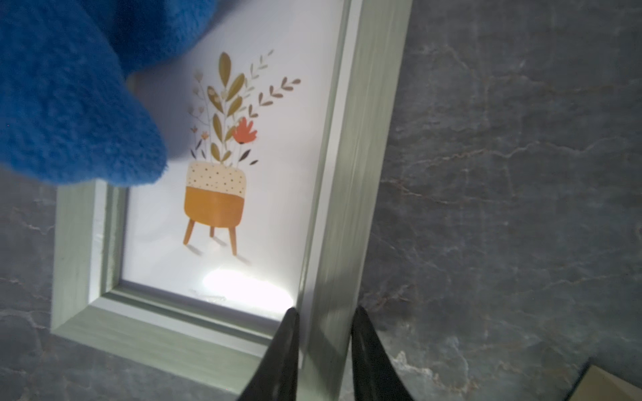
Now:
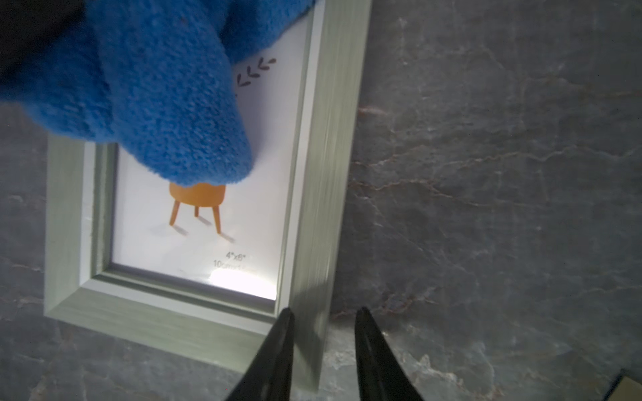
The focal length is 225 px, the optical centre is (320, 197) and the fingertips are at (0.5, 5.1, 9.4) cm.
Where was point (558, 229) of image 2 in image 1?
[525, 223]
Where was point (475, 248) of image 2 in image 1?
[445, 245]
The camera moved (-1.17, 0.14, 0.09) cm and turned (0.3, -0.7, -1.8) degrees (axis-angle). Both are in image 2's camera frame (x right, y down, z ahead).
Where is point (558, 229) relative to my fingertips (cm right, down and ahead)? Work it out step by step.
Match in image 1: (525, 223)
Lens distortion: small
Corrected for the turn = (525, 223) rotated by (-0.3, 0.7, 1.8) degrees = (529, 231)
Parallax in x = 529 - 558 = -29 px
Pixels from centre = 529 - 320 = 209 px
Depth = (focal length * move right - pixels from centre * move ahead) / parallax = (225 * (-1.17) - 209 * 0.09) / (-29) = (-263.25 - 18.81) / (-29) = -282.06 / (-29) = 9.7 cm
Right of the camera = (x - centre x) * depth / focal length = (558 - 320) * 9.7 / 225 = 10.3 cm
Down from the camera = (y - centre y) * depth / focal length = (229 - 197) * 9.7 / 225 = 1.4 cm
Offset = (right, down, depth) - fingertips = (10.3, 1.4, 9.7) - (0.5, 5.1, 9.4) = (9.8, -3.7, 0.3) cm
If I closed now, would that point be between the fingertips? no
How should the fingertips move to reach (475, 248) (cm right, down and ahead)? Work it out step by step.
Match in image 1: (445, 245)
Lens distortion: small
Corrected for the turn = (445, 245) rotated by (-0.3, 0.7, 1.8) degrees = (447, 251)
Parallax in x = 447 - 475 = -28 px
Pixels from centre = 447 - 320 = 127 px
Depth = (focal length * move right - pixels from centre * move ahead) / parallax = (225 * (-1.17) - 127 * 0.09) / (-28) = (-263.25 - 11.43) / (-28) = -274.68 / (-28) = 9.8 cm
Right of the camera = (x - centre x) * depth / focal length = (475 - 320) * 9.8 / 225 = 6.8 cm
Down from the camera = (y - centre y) * depth / focal length = (248 - 197) * 9.8 / 225 = 2.2 cm
Offset = (right, down, depth) - fingertips = (6.8, 2.2, 9.8) - (0.5, 5.1, 9.4) = (6.3, -2.9, 0.4) cm
If I closed now, would that point be between the fingertips? no
